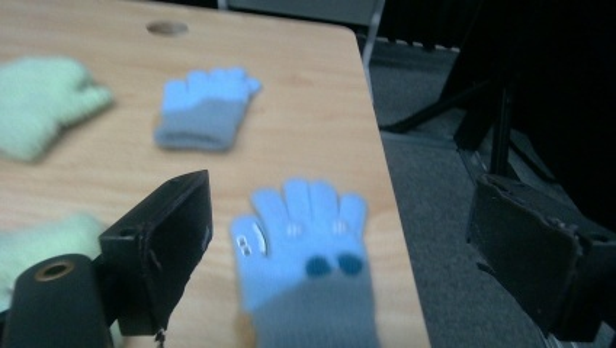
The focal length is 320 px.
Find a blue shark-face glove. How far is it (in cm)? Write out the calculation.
Position in the image: (298, 244)
Endpoints: (239, 271), (366, 260)
Apparent size = sqrt((366 - 239)^2 + (271 - 260)^2) = 127 px
Real size: about 6.9 cm
Distance from the camera = focal length * real size / apparent size = 320 * 6.9 / 127 = 17.4 cm
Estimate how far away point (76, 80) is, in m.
0.253
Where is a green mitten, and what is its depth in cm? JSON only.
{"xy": [53, 96], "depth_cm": 23.7}
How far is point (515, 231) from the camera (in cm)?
7.3
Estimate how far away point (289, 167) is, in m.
0.241
